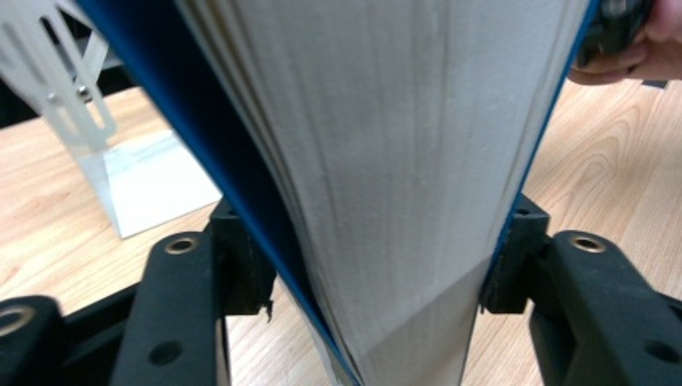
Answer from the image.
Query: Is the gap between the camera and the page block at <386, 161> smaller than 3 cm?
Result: No.
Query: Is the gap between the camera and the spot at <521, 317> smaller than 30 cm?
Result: Yes.
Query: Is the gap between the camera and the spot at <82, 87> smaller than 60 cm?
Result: Yes.
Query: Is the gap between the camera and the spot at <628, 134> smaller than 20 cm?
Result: No.
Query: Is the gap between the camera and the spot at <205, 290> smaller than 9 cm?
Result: Yes.
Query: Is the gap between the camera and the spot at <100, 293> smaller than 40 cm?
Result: Yes.
